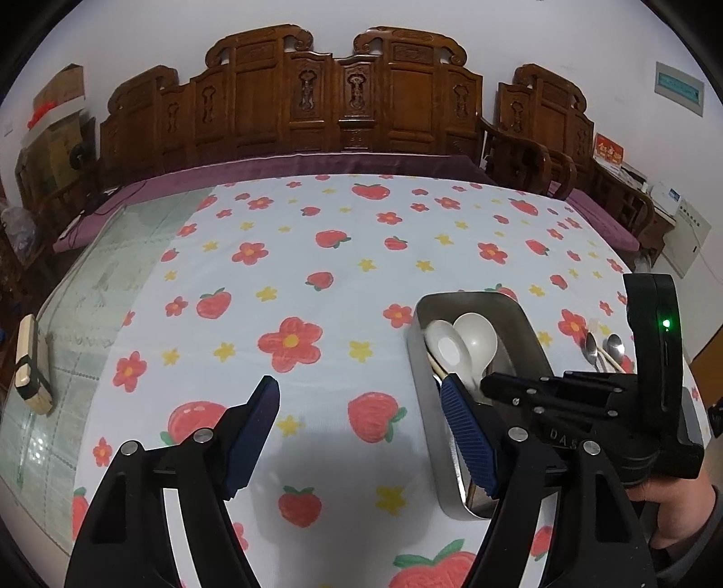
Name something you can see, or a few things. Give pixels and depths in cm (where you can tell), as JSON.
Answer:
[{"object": "tray", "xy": [470, 299], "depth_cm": 27.8}, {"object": "purple cushion", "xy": [136, 195], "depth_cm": 90.1}, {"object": "carved wooden bench", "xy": [344, 100], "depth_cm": 97.7}, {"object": "brush", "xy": [32, 367]}]

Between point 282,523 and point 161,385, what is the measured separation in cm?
19.3

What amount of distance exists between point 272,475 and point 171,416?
0.12 meters

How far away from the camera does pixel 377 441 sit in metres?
0.22

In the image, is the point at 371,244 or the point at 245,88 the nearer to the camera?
the point at 371,244

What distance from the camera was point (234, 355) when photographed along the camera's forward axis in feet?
0.90

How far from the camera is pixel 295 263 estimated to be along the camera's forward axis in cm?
37.6

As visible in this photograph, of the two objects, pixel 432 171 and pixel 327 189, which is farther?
pixel 432 171

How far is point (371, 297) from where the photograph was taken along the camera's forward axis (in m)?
0.34

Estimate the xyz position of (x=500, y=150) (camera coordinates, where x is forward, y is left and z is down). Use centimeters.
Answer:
(89.1, -56.3, -63.3)

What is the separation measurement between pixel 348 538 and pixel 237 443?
0.541 ft

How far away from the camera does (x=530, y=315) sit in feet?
1.07

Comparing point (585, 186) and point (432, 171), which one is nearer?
point (432, 171)

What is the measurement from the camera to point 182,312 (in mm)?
309

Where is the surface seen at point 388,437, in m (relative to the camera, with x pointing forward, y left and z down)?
(0.225, -0.024, 0.114)

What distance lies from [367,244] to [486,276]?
0.18 meters

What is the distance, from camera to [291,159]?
100.9cm

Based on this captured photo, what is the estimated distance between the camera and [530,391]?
6.27 inches
